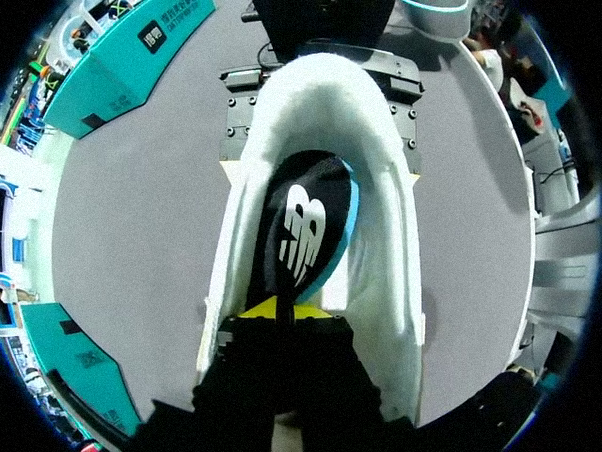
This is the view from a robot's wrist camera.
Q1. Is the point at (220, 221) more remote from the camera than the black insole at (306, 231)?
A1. yes

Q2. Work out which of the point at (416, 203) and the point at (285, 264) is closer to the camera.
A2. the point at (285, 264)

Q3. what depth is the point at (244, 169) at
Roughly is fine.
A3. 76 millimetres

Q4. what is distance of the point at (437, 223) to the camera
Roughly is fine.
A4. 148 millimetres

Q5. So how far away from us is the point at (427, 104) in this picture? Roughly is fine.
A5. 161 millimetres

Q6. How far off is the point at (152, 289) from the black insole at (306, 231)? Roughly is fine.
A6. 173 millimetres

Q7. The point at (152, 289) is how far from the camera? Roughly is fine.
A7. 161 millimetres

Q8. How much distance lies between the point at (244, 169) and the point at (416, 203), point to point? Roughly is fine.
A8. 148 millimetres

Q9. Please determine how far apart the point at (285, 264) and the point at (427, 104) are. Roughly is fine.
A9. 233 millimetres

